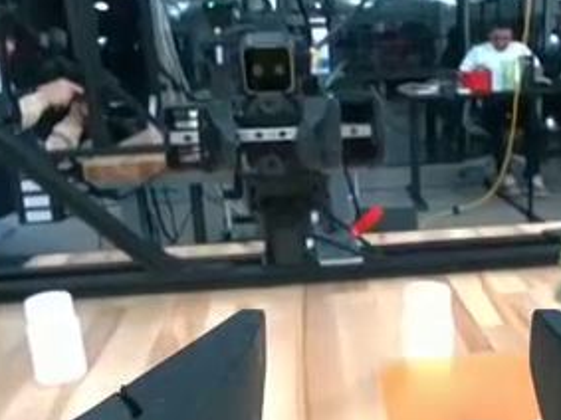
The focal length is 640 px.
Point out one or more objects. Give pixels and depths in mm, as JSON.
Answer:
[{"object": "table", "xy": [336, 357], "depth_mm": 563}]

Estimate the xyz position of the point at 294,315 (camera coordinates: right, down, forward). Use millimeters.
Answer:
(16, 109, 661)

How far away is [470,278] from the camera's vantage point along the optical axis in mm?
720

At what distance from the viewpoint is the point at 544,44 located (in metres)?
4.077

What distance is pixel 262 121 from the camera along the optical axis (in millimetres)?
553

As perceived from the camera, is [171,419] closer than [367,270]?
Yes

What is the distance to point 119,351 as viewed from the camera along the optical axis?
2.012 ft

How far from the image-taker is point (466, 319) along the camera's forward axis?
611 mm

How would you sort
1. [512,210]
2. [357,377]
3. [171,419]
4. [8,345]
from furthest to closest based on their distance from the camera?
[512,210] > [8,345] > [357,377] > [171,419]

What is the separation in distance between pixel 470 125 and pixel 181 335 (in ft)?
12.116

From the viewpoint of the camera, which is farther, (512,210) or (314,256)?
(512,210)

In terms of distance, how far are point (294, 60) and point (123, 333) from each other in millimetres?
317

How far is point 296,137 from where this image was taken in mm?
545

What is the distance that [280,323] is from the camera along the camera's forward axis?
0.642 metres

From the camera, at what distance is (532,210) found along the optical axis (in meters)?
3.519

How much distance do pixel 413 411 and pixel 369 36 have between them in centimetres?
394.8

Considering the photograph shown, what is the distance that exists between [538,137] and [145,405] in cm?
417.5

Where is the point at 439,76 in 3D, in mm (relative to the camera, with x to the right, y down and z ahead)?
(1035, -867, 4123)
